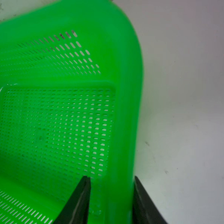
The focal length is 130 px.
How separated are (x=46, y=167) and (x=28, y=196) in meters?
0.05

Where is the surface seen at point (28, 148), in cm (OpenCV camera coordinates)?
(-16.3, 6.6, 23.7)

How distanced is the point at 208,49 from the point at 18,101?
0.33 meters

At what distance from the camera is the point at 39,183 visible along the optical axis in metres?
0.22

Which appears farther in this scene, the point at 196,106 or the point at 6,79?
the point at 6,79

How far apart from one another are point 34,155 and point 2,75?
15.7 centimetres

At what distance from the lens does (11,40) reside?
0.14 m

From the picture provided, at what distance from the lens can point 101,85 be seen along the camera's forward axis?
184mm

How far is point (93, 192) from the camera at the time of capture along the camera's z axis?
0.584 ft

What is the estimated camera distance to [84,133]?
193 mm

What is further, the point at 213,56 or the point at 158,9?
the point at 158,9

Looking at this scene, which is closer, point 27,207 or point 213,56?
point 213,56

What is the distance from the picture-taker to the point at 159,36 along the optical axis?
164mm

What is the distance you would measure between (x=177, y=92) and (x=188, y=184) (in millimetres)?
97

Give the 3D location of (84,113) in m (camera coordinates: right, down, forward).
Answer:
(-0.044, 0.002, 0.195)

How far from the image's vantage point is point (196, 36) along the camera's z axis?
5.87 inches

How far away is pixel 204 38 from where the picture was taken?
146 millimetres
